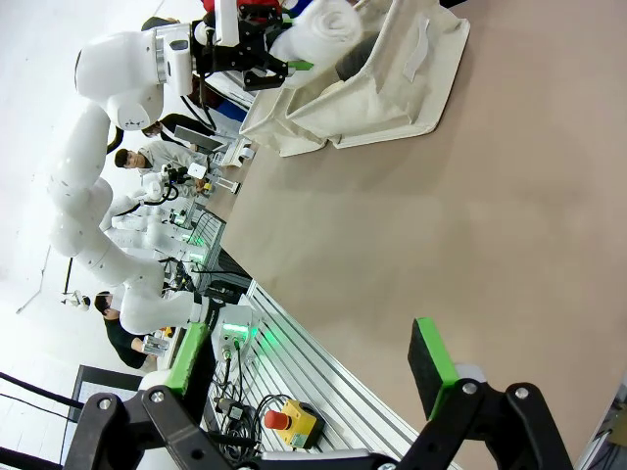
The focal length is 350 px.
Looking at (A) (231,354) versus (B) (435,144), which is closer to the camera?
(B) (435,144)

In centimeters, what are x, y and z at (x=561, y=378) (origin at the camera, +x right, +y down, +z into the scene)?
(18.3, 10.0, 20.4)

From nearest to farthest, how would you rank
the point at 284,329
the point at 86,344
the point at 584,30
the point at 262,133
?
the point at 584,30, the point at 262,133, the point at 284,329, the point at 86,344

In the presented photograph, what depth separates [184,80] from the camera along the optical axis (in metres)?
0.398

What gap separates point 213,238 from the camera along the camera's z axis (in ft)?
6.937

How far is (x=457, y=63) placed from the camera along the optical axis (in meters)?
0.422

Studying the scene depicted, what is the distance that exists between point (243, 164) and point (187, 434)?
6.708ft

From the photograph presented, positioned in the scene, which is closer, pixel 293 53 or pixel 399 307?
pixel 399 307

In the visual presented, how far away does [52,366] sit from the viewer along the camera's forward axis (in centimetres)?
328.9

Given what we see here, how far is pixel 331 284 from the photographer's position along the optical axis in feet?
1.702

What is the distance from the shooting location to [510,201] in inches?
11.90

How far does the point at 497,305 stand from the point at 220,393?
0.994 meters

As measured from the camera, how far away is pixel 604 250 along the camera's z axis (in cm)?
20.6

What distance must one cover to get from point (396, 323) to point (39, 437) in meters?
4.013

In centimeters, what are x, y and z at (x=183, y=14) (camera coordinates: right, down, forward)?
(-182.0, -317.7, 397.8)

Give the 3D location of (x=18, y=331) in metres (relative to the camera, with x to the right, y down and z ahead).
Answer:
(-3.766, 1.124, 3.269)

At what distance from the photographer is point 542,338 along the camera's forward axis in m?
0.232

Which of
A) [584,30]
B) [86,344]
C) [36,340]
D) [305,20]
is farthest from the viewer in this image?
[86,344]

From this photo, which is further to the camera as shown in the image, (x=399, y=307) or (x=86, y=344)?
(x=86, y=344)

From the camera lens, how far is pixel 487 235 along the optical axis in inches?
12.44

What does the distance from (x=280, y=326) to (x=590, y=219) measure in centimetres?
80.3

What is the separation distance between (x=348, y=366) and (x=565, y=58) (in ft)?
1.453

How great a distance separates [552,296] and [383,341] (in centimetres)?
19.8
